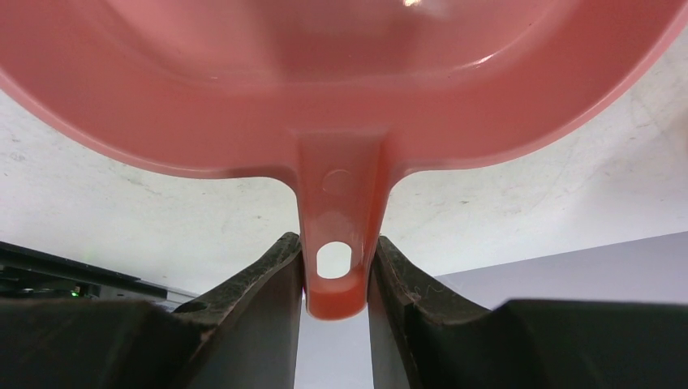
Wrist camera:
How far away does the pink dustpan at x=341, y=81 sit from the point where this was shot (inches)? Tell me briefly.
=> The distance between the lens and the pink dustpan at x=341, y=81 is 4.3 in.
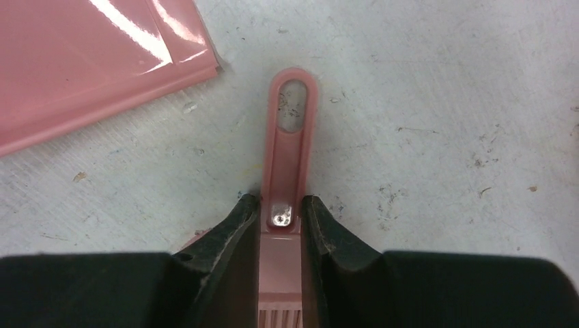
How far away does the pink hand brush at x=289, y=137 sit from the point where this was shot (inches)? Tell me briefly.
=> The distance between the lens and the pink hand brush at x=289, y=137 is 5.4 in.
